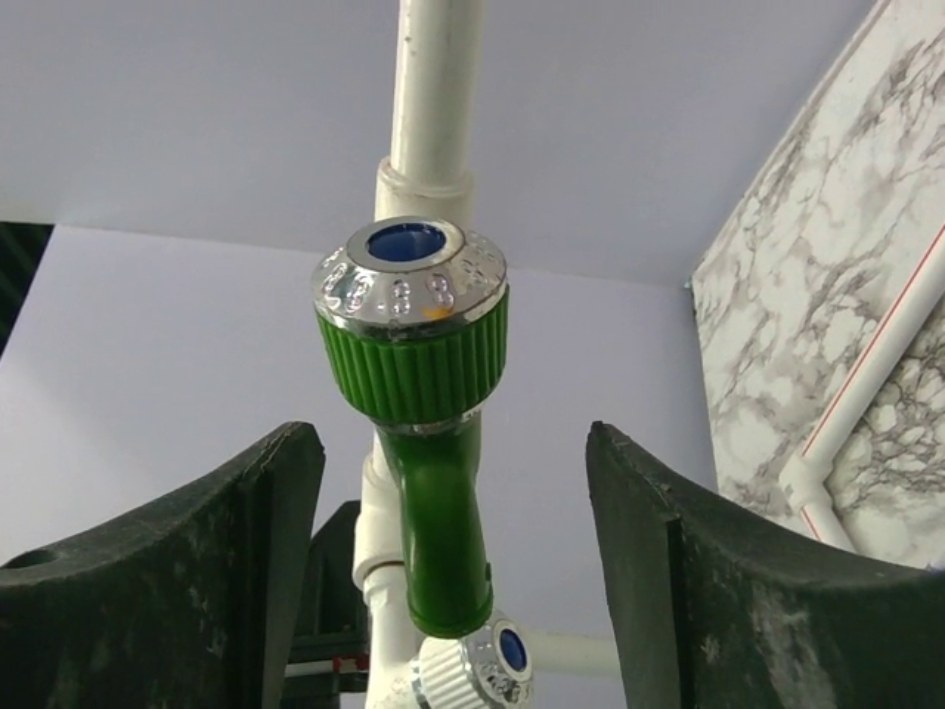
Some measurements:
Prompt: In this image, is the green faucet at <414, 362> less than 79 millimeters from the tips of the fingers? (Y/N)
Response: Y.

